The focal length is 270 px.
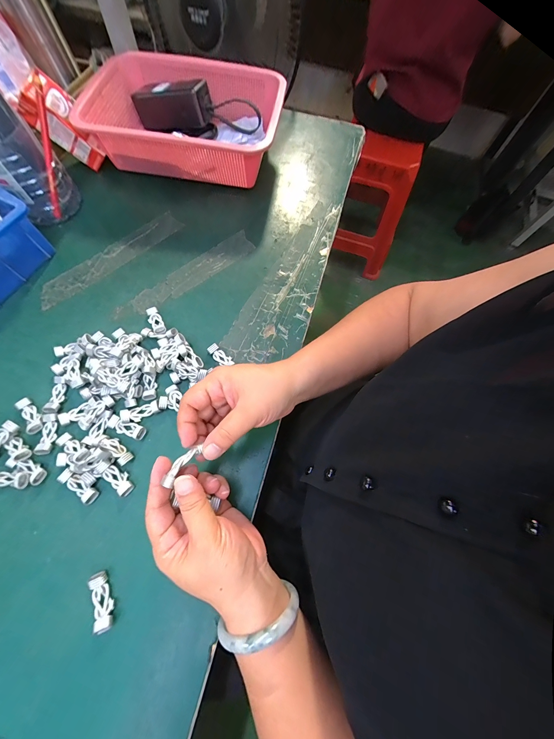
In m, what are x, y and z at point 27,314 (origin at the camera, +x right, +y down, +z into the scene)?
(-0.334, -0.074, 0.360)

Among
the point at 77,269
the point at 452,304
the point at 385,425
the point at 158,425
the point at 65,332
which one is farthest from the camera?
the point at 77,269

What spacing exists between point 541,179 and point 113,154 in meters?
2.04

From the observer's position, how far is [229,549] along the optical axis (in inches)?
7.93

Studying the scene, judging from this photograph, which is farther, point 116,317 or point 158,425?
point 116,317

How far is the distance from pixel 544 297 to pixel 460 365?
0.207 feet

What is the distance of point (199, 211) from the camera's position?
43.7cm

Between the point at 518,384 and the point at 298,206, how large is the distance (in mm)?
418

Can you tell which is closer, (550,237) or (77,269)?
(77,269)

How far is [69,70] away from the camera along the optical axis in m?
0.46

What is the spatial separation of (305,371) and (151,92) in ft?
1.79

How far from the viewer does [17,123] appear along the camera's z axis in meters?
0.35

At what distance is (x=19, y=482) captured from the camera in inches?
10.83

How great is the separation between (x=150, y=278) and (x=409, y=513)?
41.1 cm

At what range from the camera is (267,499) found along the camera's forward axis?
0.35 metres

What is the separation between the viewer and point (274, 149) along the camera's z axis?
492mm

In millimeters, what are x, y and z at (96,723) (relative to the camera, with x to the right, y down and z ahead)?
(-148, 290, 220)

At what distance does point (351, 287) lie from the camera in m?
1.29

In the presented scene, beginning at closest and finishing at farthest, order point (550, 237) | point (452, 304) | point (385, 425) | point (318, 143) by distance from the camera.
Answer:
point (385, 425) → point (452, 304) → point (318, 143) → point (550, 237)

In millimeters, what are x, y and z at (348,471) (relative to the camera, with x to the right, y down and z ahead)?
(58, 82, 216)

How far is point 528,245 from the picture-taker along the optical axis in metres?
1.58

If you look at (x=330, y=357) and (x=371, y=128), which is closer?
(x=330, y=357)

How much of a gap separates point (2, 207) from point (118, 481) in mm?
379
